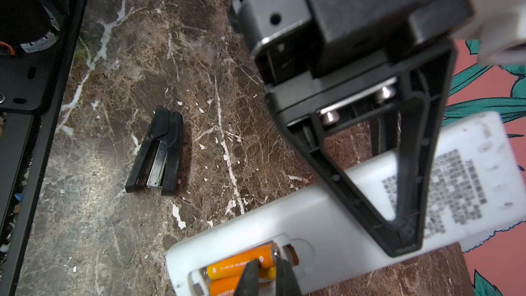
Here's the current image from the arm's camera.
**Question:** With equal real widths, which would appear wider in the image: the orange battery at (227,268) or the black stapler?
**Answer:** the orange battery

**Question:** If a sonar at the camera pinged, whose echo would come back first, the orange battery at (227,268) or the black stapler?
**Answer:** the orange battery

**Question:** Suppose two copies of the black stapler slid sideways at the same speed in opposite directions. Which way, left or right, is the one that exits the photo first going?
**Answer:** left

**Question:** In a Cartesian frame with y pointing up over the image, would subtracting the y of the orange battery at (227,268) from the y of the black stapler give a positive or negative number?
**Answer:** positive

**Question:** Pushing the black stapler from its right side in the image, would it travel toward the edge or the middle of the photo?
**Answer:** the edge

